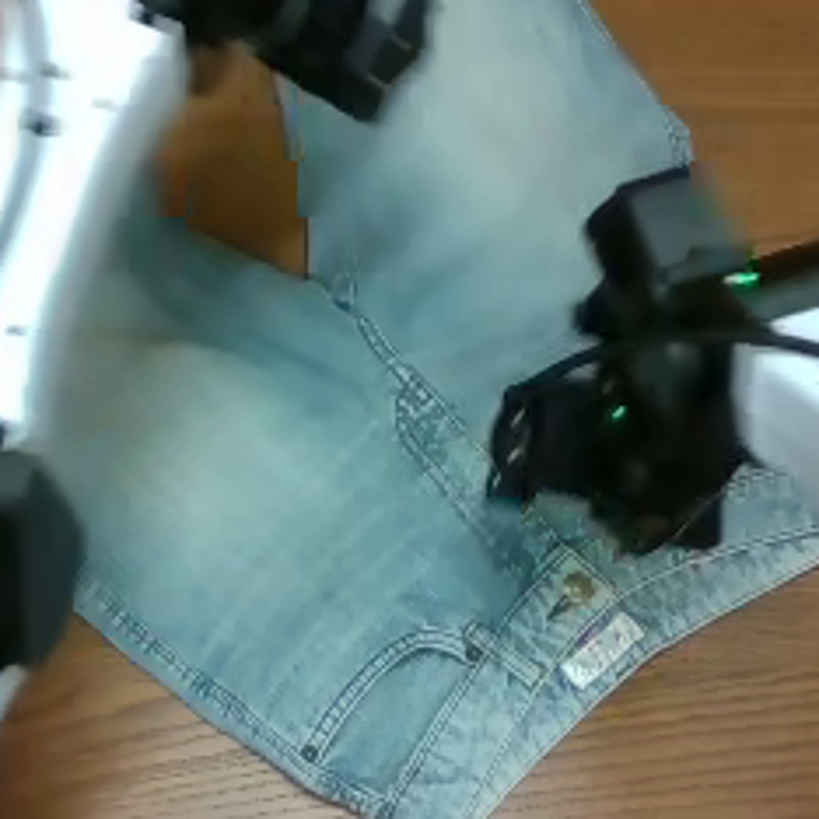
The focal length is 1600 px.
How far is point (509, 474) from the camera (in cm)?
80.7
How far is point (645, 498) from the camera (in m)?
0.785
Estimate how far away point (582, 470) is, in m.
0.789
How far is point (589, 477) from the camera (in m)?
0.789
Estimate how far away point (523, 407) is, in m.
0.816
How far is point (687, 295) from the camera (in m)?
0.646
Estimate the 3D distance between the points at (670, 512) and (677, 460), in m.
0.050
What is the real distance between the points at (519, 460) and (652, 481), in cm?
7.1
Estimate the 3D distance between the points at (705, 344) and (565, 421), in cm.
15.9
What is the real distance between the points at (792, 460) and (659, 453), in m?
0.135
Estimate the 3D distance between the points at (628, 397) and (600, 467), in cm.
4.5
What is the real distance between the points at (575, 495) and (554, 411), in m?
0.044
